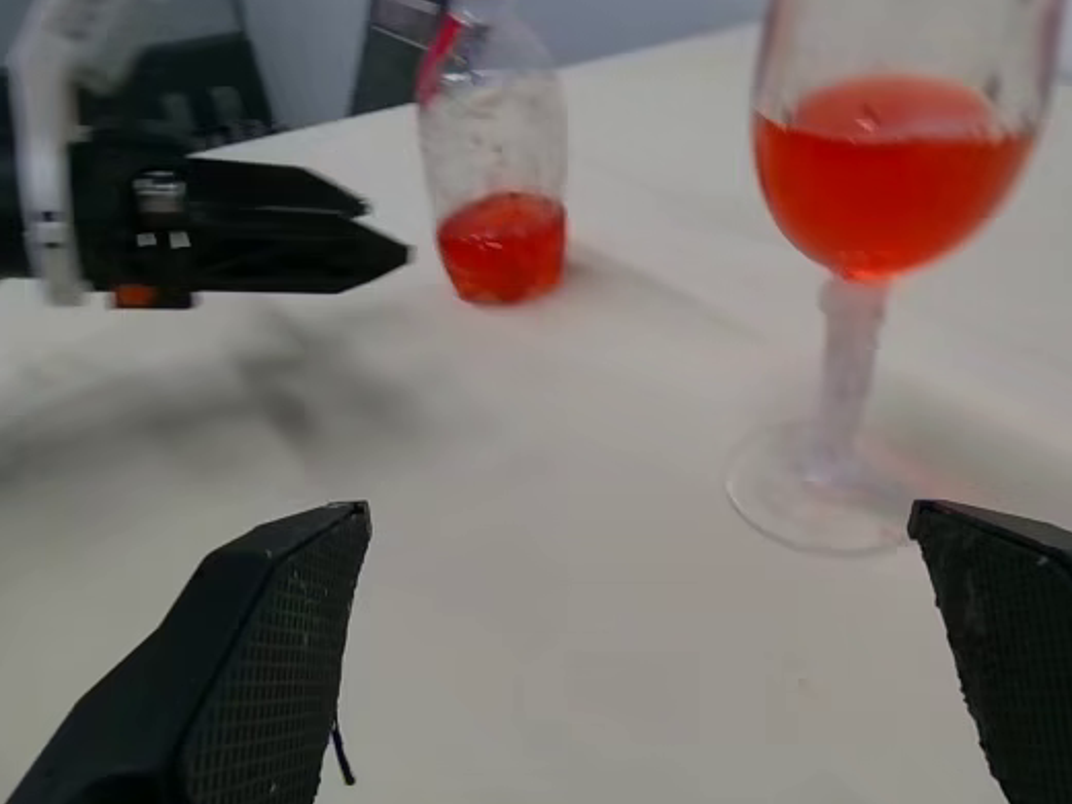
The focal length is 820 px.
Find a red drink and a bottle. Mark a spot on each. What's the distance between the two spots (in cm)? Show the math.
Red drink: pixel (885, 169), depth ~ 19.3 cm
Bottle: pixel (492, 120), depth ~ 35.9 cm
Difference across the image ~ 13.3 cm
Depth difference = 35.9 - 19.3 = 16.6 cm
Straight-line distance = sqrt(difference across the image**2 + depth difference**2) = sqrt(13.3**2 + 16.6**2) = 21.3 cm
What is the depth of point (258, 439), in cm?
34.6
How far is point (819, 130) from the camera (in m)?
0.195
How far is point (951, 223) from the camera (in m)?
0.203
